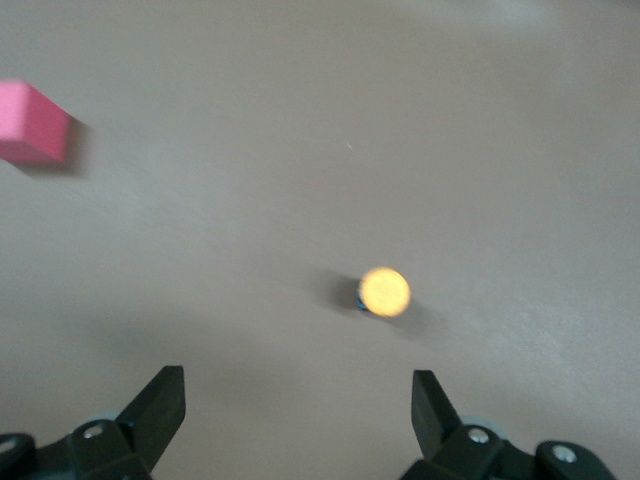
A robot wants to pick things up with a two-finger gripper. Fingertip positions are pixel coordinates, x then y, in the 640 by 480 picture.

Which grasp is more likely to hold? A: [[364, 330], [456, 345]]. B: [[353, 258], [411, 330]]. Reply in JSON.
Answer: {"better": "B", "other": "slips"}

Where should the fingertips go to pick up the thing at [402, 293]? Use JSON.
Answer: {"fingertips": [[367, 262], [397, 326]]}

